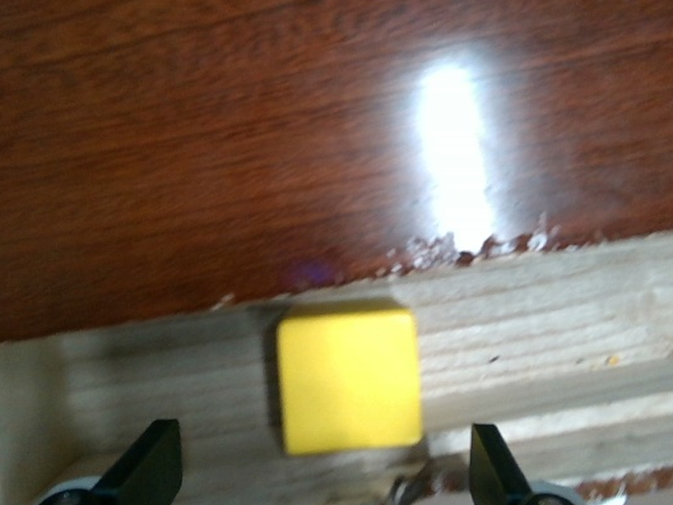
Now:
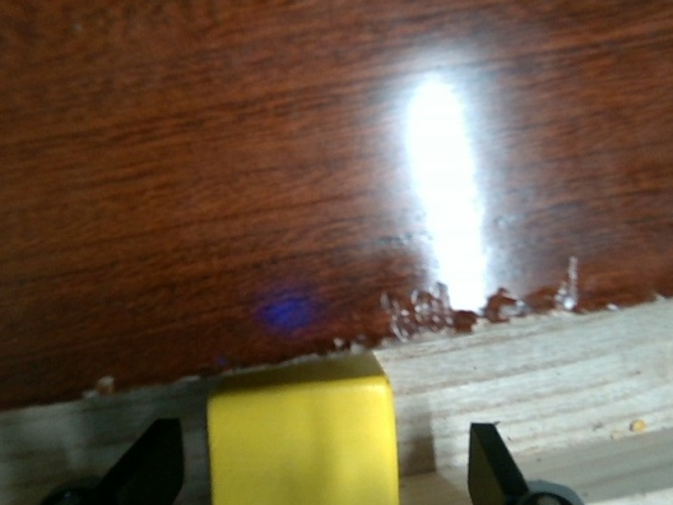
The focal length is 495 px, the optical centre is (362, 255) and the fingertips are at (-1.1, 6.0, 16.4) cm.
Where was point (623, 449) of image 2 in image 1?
[599, 377]
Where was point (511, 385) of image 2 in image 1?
[509, 327]
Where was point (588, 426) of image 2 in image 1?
[571, 361]
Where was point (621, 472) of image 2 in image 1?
[594, 390]
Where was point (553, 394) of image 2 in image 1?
[543, 335]
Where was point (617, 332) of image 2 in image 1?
[596, 284]
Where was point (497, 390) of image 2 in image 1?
[497, 331]
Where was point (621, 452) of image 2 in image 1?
[597, 379]
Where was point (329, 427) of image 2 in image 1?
[368, 347]
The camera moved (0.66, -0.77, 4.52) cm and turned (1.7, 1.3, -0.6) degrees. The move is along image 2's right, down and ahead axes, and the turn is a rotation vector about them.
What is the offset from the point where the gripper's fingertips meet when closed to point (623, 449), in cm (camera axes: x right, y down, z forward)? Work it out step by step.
Match in image 1: (599, 377)
Lens distortion: small
With the camera's turn undone = (599, 377) rotated by (-1.7, -1.3, 0.6) degrees = (586, 394)
Shift in y = 394 - 449 = -55 px
Pixels from centre = 394 - 255 = 139 px
Depth = (focal length * move down - pixels from centre * move ahead) / shift = (495 * (-0.77) - 139 * 4.52) / (-55) = (-381.15 - 628.28) / (-55) = -1009.43 / (-55) = 18.4 cm
Right of the camera = (x - centre x) * depth / focal length = (623 - 362) * 18.4 / 495 = 9.7 cm
Down from the camera = (y - centre y) * depth / focal length = (449 - 255) * 18.4 / 495 = 7.2 cm
Offset = (right, down, depth) - fingertips = (9.7, 7.2, 18.4) - (-1.1, 6.0, 16.4) = (10.8, 1.2, 2.0) cm
If I closed now, would that point be between the fingertips? no
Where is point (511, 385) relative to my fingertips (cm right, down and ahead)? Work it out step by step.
Match in image 1: (509, 327)
Lens distortion: small
With the camera's turn undone = (509, 327) rotated by (-1.7, -1.3, 0.6) degrees = (497, 343)
Shift in y = 343 - 385 = -42 px
Pixels from centre = 343 - 255 = 88 px
Depth = (focal length * move down - pixels from centre * move ahead) / shift = (495 * (-0.77) - 88 * 4.52) / (-42) = (-381.15 - 397.76) / (-42) = -778.91 / (-42) = 18.5 cm
Right of the camera = (x - centre x) * depth / focal length = (511 - 362) * 18.5 / 495 = 5.6 cm
Down from the camera = (y - centre y) * depth / focal length = (385 - 255) * 18.5 / 495 = 4.9 cm
Offset = (right, down, depth) - fingertips = (5.6, 4.9, 18.5) - (-1.1, 6.0, 16.4) = (6.7, -1.1, 2.1) cm
If I closed now, would that point be between the fingertips? no
